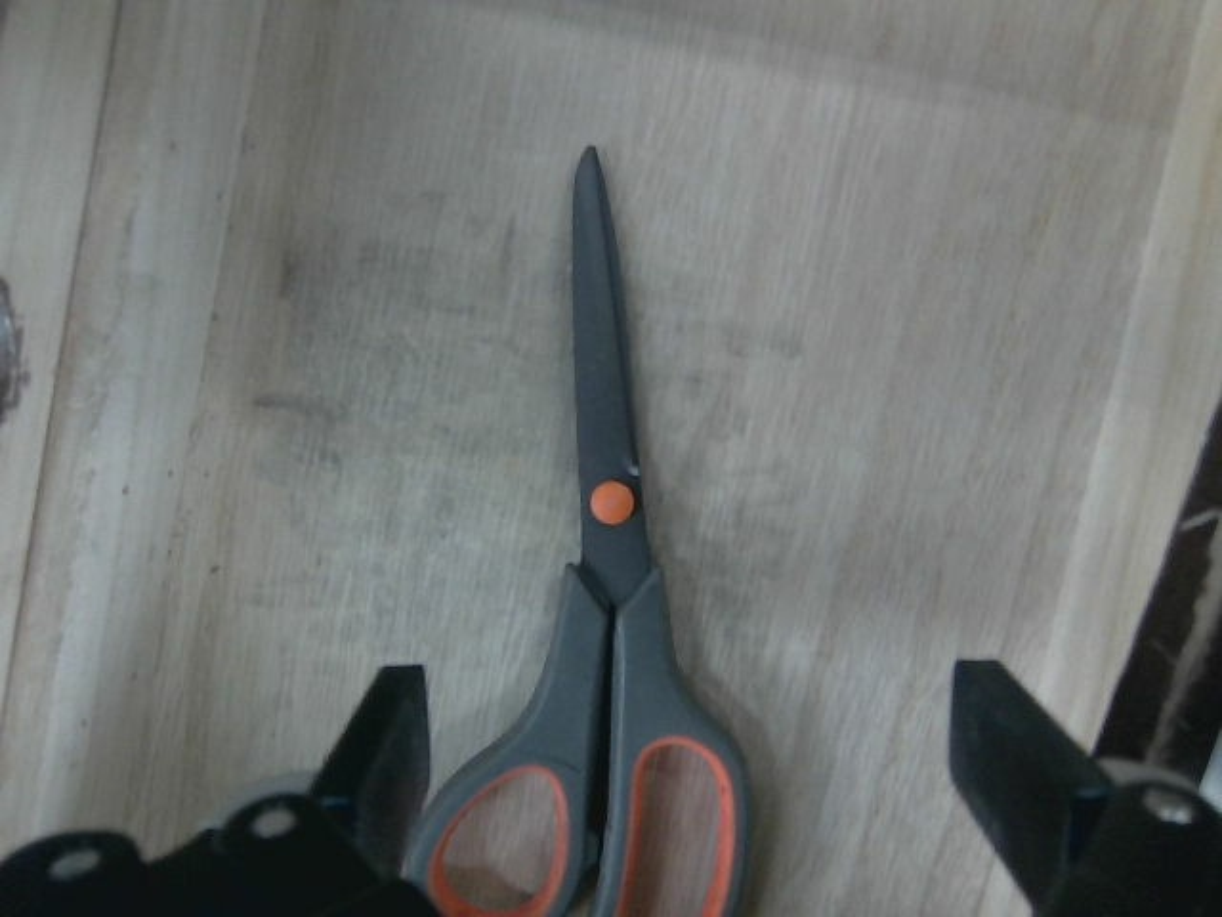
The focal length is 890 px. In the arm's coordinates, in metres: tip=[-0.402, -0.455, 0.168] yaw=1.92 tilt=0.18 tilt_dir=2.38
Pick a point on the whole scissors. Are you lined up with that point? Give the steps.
Whole scissors: pixel (592, 726)
Spot straight below the gripper: (652, 606)
Gap right in the image ~ -0.014 m
Gap up in the image ~ -0.027 m
Image right, in the arm's axes = (cos(yaw), sin(yaw)) = (cos(1.92), sin(1.92)) = (-0.342, 0.940)
Image up, in the arm's axes = (-sin(yaw), cos(yaw)) = (-0.940, -0.342)
Move = gap right * image right + gap up * image up = -0.014 * (-0.342, 0.940) + (-0.027) * (-0.940, -0.342) = (0.030, -0.004) m
New position = tip + move = (-0.402, -0.455) + (0.030, -0.004) = (-0.372, -0.459) m
Length of the move = sqrt(0.030**2 + (-0.004)**2) = 0.030 m
Lined up (within 0.02 m)? 0.030 >= 0.02, so no
